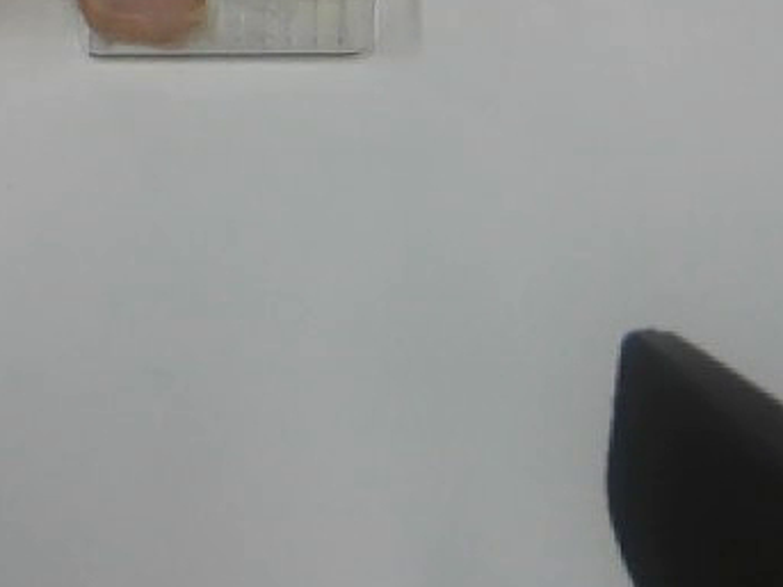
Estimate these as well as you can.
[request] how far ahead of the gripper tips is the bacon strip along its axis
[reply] 34.6 centimetres
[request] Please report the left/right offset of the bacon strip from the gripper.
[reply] 3.7 centimetres to the left
